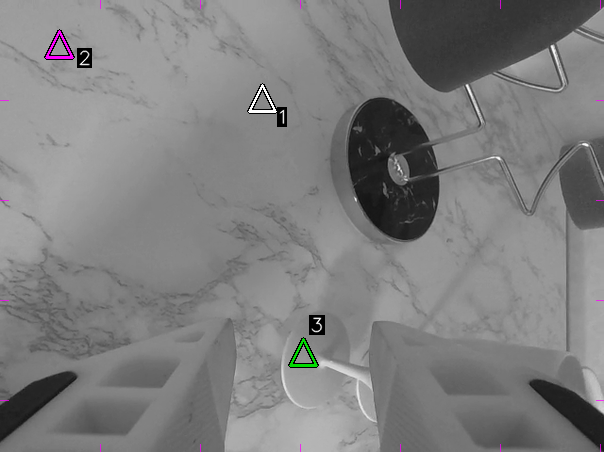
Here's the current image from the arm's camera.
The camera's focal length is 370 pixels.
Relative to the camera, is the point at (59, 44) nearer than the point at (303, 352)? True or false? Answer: true
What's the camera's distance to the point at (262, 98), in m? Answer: 0.311
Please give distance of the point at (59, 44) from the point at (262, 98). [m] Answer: 0.146
